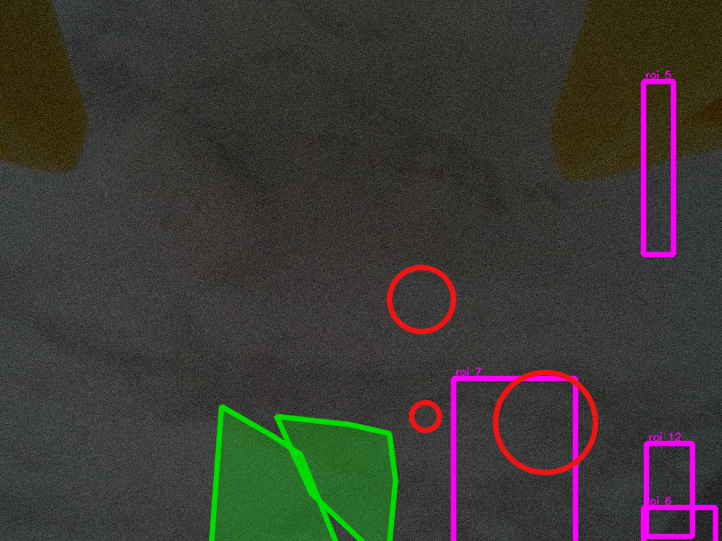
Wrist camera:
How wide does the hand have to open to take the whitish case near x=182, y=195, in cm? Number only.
6.3

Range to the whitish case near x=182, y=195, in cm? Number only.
18.7

